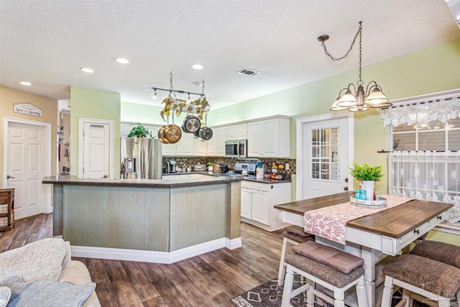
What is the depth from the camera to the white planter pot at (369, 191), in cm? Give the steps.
Opposite edges: (368, 180), (369, 200)
Real span across the line of sight: about 19.7 cm
Span in the image = sqrt((369 - 368)^2 + (200 - 180)^2) = 20 px
Focal length: about 240 px
Depth = focal length * real span / span in the image = 240 * 19.7 / 20 = 236.4 cm
